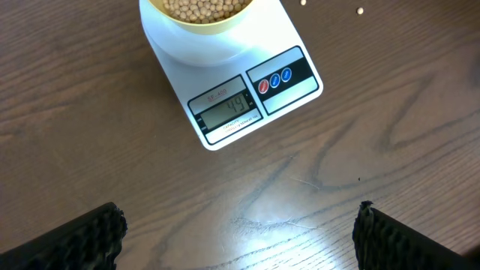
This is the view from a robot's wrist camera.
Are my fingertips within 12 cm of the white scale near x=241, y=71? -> Nope
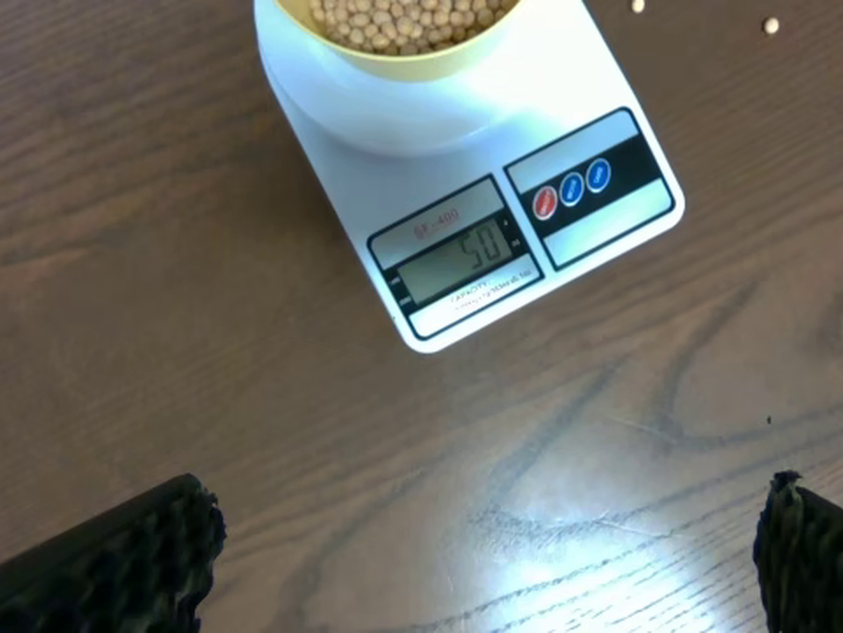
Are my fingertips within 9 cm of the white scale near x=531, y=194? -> Nope
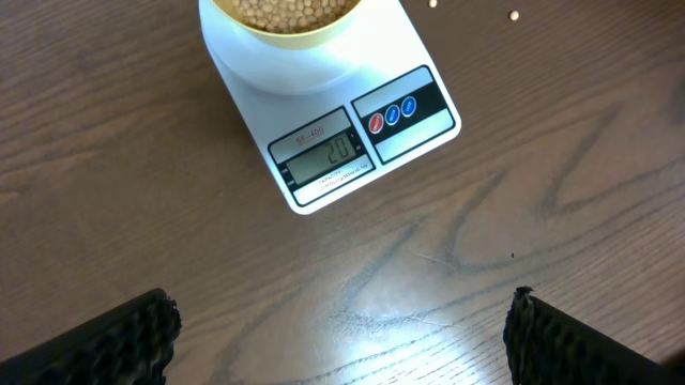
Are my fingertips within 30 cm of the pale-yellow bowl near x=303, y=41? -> Yep
